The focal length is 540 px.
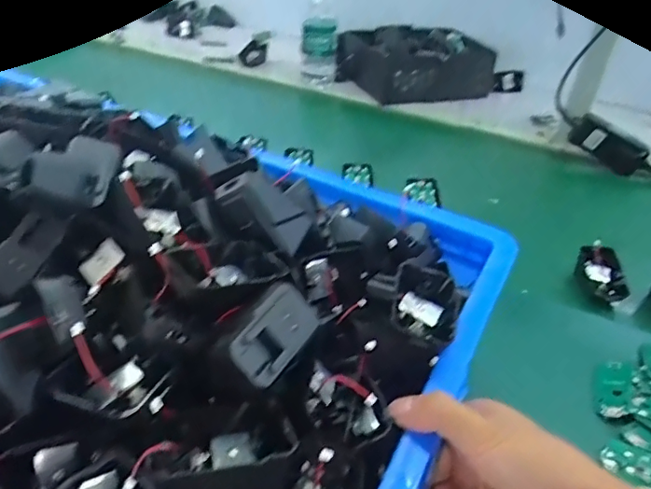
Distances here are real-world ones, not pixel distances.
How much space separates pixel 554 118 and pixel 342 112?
16.16 inches

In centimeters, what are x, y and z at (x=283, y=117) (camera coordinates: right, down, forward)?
(-9.4, -28.1, 119.7)

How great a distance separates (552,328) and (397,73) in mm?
549

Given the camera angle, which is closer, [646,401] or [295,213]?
[295,213]

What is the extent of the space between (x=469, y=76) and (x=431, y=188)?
1.331 ft

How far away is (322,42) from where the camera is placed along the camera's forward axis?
3.362 feet

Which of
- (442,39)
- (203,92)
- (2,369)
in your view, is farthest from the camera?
(203,92)

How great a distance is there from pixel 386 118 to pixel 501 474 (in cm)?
88.7

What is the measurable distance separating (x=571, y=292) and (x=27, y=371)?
0.580 meters

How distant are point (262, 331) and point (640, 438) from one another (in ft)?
1.227

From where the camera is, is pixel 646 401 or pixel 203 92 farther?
pixel 203 92

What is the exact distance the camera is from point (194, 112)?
1261 mm

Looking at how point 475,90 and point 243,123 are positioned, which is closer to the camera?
point 475,90

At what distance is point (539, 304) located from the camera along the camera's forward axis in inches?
27.50

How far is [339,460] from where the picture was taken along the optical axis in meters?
0.300

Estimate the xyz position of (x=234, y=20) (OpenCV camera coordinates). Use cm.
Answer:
(-22.3, -55.0, 132.9)

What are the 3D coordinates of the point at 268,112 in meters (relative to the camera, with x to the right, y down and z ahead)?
(-0.128, -0.295, 1.210)

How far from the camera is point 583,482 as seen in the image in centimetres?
27.3

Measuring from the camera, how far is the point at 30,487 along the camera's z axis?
0.267 metres

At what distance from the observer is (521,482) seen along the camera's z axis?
283 millimetres

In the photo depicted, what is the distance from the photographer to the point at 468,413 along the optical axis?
11.88 inches

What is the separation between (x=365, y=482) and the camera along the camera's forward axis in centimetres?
29.7

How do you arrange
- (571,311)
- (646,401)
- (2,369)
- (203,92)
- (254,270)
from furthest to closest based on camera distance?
1. (203,92)
2. (571,311)
3. (646,401)
4. (254,270)
5. (2,369)
